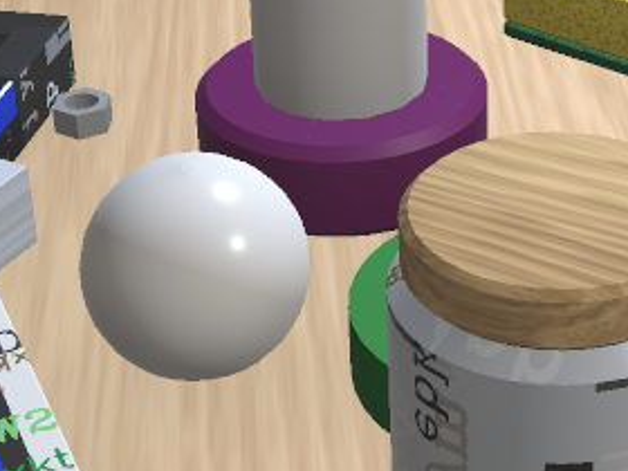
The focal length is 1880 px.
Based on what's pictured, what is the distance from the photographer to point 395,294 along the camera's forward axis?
40.8cm

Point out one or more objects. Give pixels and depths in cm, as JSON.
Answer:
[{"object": "jar", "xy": [552, 409], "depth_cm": 38.4}]

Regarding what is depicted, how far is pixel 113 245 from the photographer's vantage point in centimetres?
53.3

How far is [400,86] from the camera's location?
626 mm

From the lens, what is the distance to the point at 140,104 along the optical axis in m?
0.715

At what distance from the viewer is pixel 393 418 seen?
423 millimetres

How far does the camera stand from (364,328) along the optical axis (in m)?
0.543
